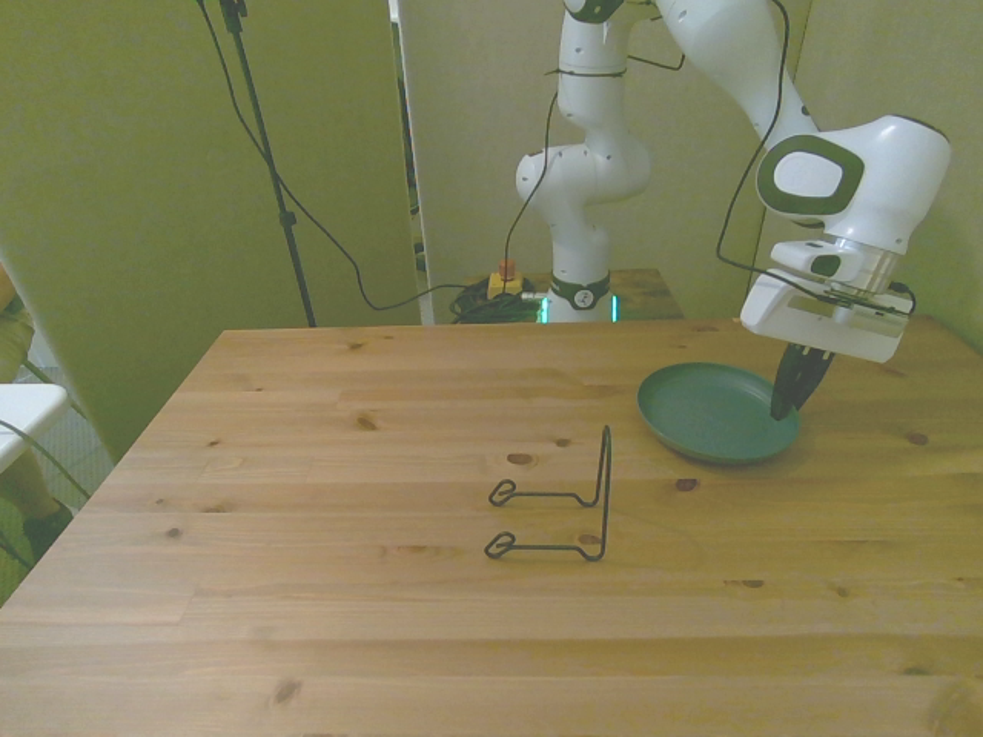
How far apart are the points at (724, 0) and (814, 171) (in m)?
0.226
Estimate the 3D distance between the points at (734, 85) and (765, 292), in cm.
29.3
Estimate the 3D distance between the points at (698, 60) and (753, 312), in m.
0.325
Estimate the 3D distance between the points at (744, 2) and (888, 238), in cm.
31.3
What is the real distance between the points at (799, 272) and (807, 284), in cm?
1.9
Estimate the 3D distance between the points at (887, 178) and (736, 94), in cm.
24.4
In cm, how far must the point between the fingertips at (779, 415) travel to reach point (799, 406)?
2.6
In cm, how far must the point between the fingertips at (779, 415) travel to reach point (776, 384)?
4.1
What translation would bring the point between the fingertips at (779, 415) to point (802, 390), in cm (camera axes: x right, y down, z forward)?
1.7, -3.2, -2.3
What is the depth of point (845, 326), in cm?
68.7
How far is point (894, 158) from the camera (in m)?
0.609
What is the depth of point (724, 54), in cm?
71.7
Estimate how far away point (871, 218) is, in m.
0.629
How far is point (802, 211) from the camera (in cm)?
66.4
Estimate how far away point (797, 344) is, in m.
0.697
